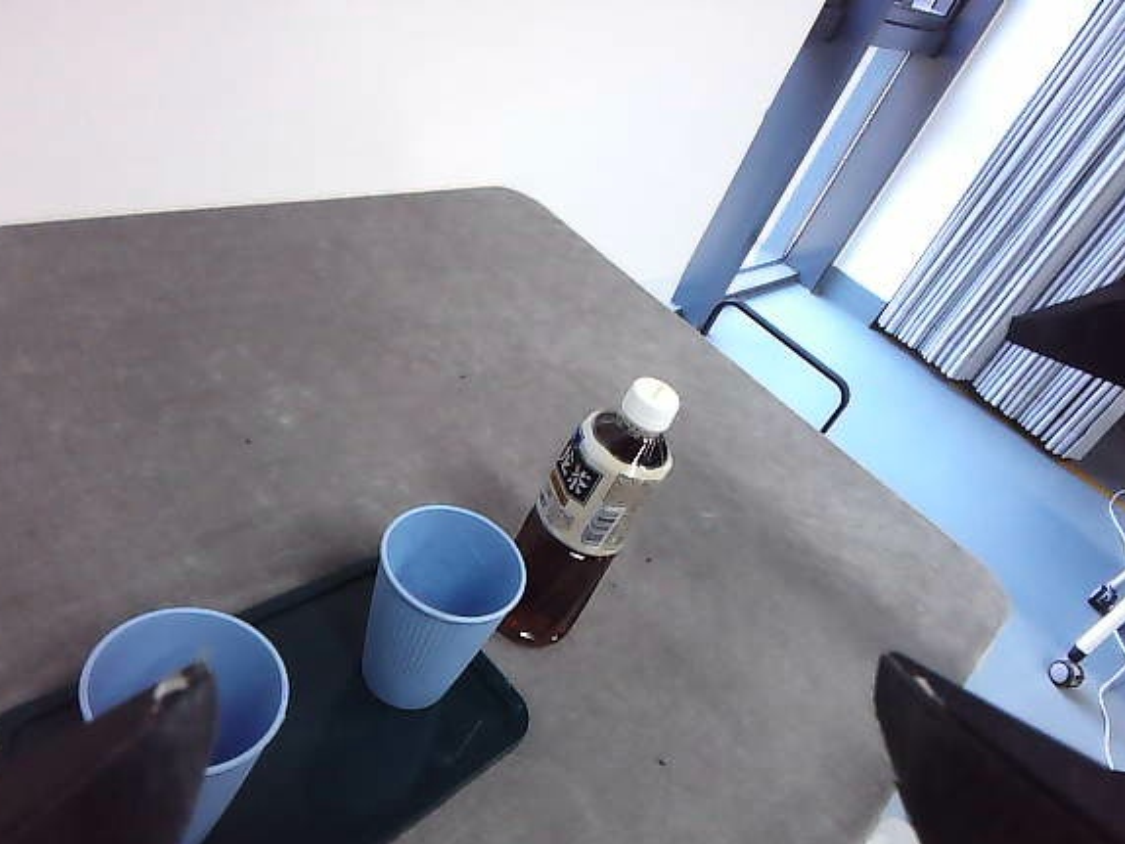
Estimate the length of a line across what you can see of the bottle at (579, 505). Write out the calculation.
Real size ≈ 6.1 cm
Opposite edges: (545, 484), (625, 534)
Size in the image = √((625 - 545)² + (534 - 484)²) = 94 px
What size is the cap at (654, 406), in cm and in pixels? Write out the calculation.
Real size ≈ 3.1 cm
Opposite edges: (626, 392), (673, 416)
Size in the image = √((673 - 626)² + (416 - 392)²) = 53 px
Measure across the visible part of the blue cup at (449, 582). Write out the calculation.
Real size ≈ 12.4 cm
Opposite edges: (428, 704), (462, 510)
Size in the image = √((462 - 428)² + (704 - 510)²) = 197 px
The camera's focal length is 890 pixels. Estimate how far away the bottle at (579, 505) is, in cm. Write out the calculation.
Distance = focal length × real size / size in the image = 890 × 6.1 / 94 = 57.8 cm
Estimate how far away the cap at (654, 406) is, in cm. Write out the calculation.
Distance = focal length × real size / size in the image = 890 × 3.1 / 53 = 52.1 cm
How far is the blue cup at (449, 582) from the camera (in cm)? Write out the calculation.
Distance = focal length × real size / size in the image = 890 × 12.4 / 197 = 56.0 cm
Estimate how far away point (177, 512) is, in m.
0.60
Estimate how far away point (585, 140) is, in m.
1.29
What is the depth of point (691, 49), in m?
1.33
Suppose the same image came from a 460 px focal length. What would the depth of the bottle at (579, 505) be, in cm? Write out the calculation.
Distance = focal length × real size / size in the image = 460 × 6.1 / 94 = 29.9 cm
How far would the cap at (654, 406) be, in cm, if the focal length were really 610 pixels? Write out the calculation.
Distance = focal length × real size / size in the image = 610 × 3.1 / 53 = 35.7 cm
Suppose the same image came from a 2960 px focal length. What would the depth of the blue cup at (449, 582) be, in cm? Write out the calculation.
Distance = focal length × real size / size in the image = 2960 × 12.4 / 197 = 186.3 cm
